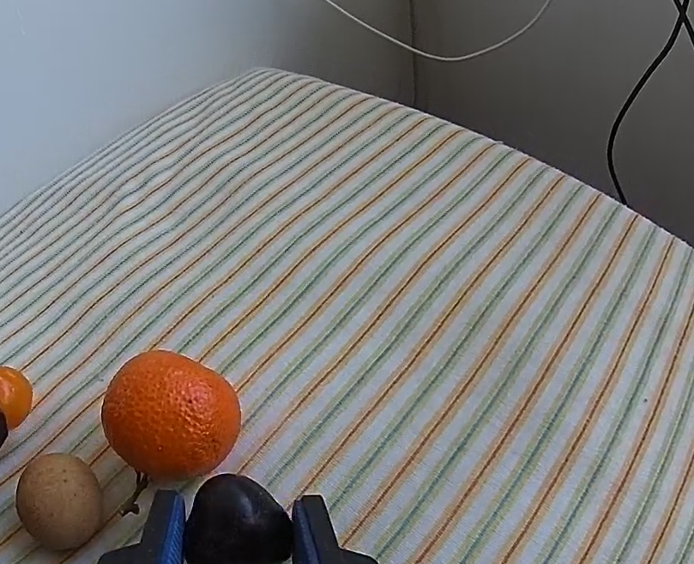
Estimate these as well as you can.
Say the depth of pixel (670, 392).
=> 13.5 centimeters.
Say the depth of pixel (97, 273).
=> 18.3 centimeters.
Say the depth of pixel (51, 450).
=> 13.1 centimeters.
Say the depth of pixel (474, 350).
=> 15.0 centimeters.
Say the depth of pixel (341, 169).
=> 21.7 centimeters.
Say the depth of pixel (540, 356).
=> 14.6 centimeters.
